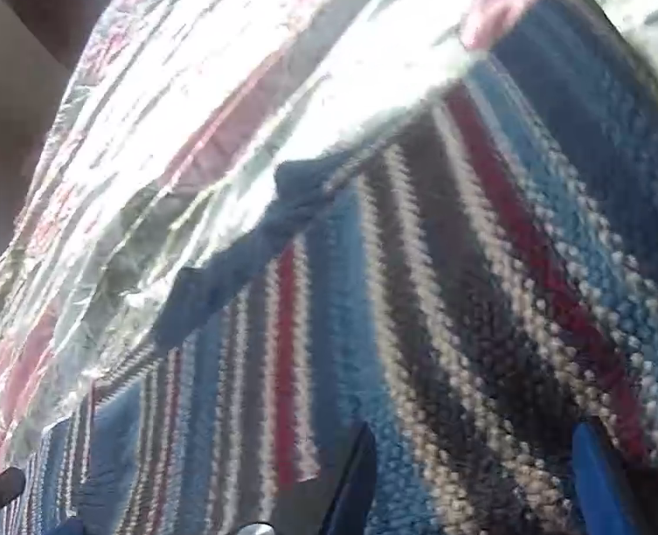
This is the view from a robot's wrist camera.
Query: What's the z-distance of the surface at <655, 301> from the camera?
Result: I'd estimate 4.0 in.
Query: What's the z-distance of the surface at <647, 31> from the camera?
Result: I'd estimate 6.5 in.
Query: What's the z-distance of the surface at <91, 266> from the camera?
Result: I'd estimate 23.0 in.
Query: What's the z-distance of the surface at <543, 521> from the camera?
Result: I'd estimate 4.1 in.
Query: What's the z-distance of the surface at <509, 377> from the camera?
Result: I'd estimate 5.1 in.
